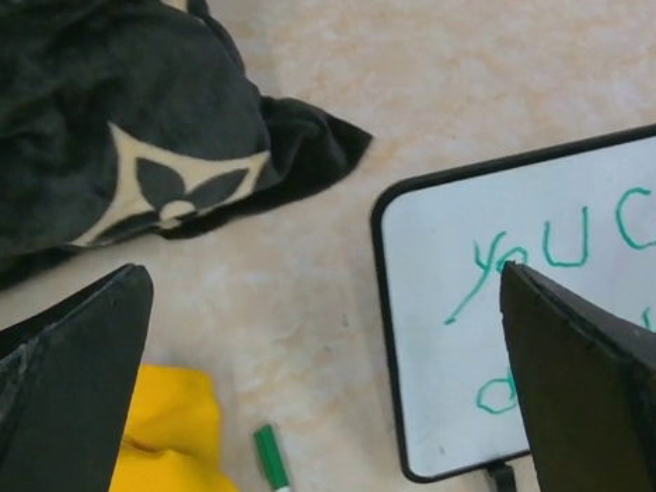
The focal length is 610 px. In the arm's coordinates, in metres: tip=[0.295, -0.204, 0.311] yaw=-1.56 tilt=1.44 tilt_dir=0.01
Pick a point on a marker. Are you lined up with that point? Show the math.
Marker: pixel (267, 440)
Spot straight below the gripper: (318, 472)
Error right in the picture ≈ -0.035 m
Error up in the picture ≈ 0.017 m
Picture right, in the arm's axes = (cos(yaw), sin(yaw)) = (cos(-1.56), sin(-1.56)) = (0.011, -1.000)
Picture up, in the arm's axes = (-sin(yaw), cos(yaw)) = (1.000, 0.011)
Move = error right × picture right + error up × picture up = -0.035 × (0.011, -1.000) + 0.017 × (1.000, 0.011) = (0.017, 0.035) m
Goal = tip + move = (0.295, -0.204) + (0.017, 0.035) = (0.312, -0.169) m
Distance to move = √(0.017² + 0.035²) = 0.039 m
Lined up (within 0.02 m)? 0.039 ≥ 0.02, so no
